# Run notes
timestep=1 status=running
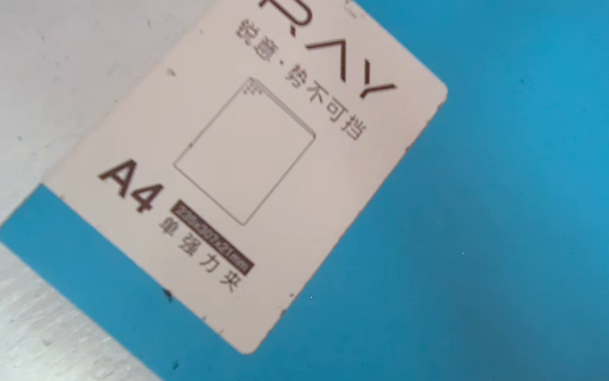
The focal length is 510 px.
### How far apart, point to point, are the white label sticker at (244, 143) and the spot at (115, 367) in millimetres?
61 millimeters

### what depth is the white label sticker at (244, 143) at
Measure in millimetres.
124 millimeters

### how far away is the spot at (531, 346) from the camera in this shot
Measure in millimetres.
119 millimeters

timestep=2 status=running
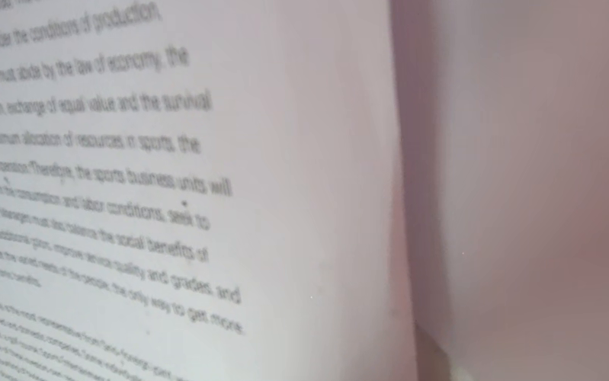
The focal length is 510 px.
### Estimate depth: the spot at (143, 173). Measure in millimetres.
95 millimeters

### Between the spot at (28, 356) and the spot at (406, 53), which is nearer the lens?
the spot at (406, 53)

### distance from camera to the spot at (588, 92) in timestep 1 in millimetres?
133 millimeters

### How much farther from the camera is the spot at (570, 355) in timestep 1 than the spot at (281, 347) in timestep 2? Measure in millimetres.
27 millimeters

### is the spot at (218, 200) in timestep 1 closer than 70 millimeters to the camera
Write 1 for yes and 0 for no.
0

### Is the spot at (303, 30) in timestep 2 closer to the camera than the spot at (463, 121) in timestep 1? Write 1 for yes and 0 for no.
1

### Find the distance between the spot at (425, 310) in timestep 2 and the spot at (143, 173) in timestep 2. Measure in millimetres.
54 millimeters

